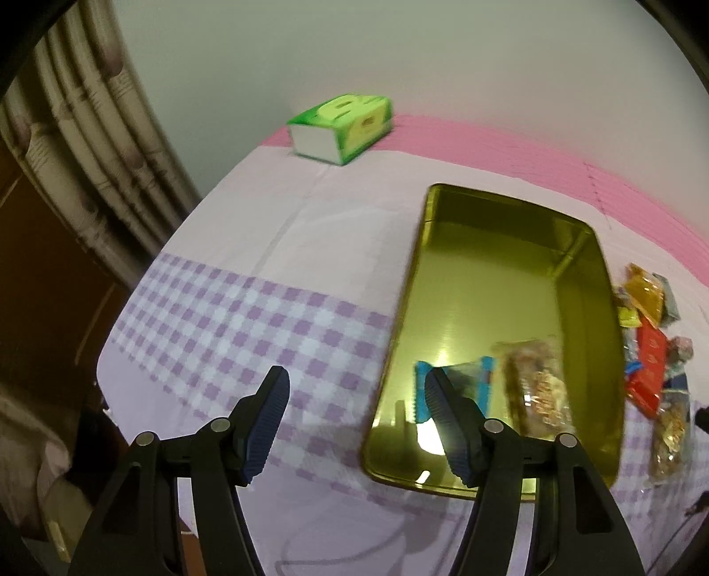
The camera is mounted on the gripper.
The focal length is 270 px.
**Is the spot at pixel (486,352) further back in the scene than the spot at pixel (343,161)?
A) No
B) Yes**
A

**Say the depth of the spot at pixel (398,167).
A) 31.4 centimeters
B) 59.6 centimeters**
A

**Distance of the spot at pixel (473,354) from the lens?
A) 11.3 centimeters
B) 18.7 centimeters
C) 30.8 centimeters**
B

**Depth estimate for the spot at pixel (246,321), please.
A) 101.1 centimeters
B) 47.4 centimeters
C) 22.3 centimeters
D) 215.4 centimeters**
C

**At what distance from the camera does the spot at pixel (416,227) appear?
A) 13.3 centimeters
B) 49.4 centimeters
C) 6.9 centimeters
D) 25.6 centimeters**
D

